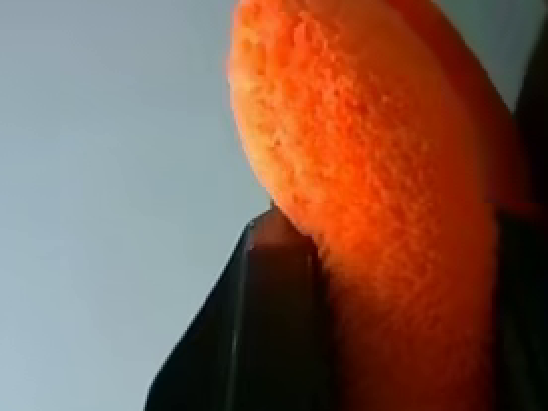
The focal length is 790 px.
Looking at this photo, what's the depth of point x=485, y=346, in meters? 0.072 m
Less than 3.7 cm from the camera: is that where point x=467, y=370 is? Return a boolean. false
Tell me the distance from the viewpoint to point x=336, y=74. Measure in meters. 0.072 m
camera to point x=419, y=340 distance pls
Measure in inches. 2.8 in
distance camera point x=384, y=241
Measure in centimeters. 7.2 cm
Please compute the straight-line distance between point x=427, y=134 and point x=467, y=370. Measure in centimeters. 2.2 cm
